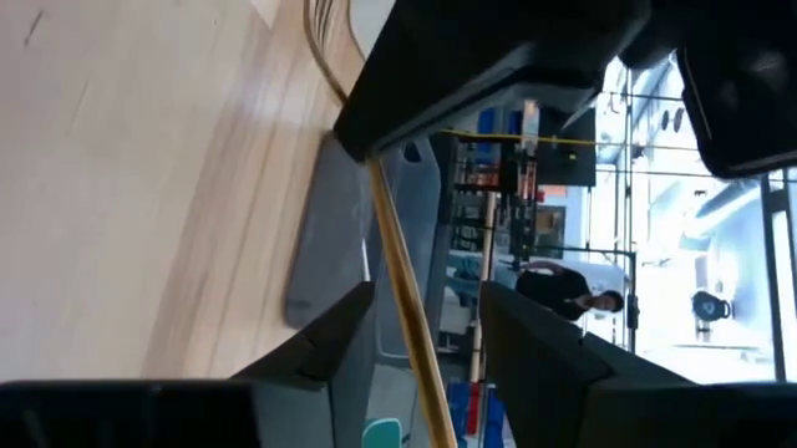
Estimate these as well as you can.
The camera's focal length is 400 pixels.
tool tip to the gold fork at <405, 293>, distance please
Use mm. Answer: 9 millimeters, roughly.
